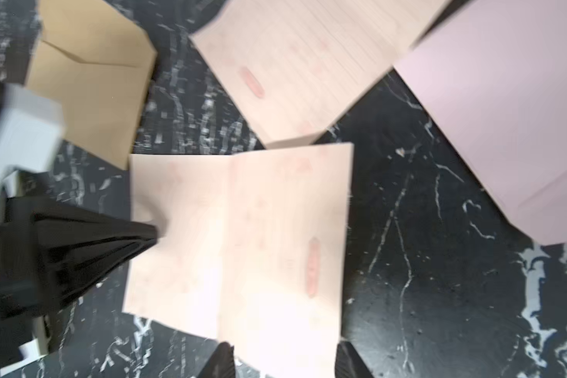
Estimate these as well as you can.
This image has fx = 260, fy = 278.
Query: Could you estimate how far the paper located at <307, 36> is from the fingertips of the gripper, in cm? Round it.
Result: ~20 centimeters.
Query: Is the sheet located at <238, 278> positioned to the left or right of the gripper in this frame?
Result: Left.
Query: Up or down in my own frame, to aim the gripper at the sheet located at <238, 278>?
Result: Down.
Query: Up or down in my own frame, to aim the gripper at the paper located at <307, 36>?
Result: Up.
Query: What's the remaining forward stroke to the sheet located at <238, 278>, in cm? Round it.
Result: ~10 centimeters.
